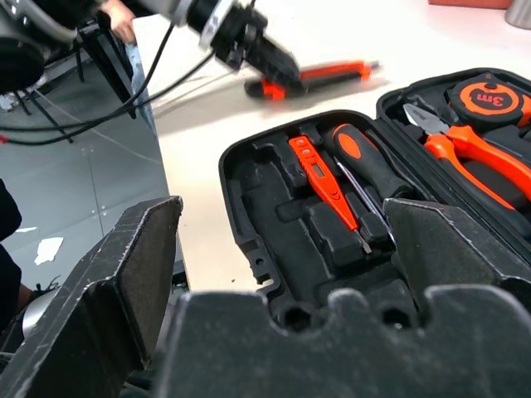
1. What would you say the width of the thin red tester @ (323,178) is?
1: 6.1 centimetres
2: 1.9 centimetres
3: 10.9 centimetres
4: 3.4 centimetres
2
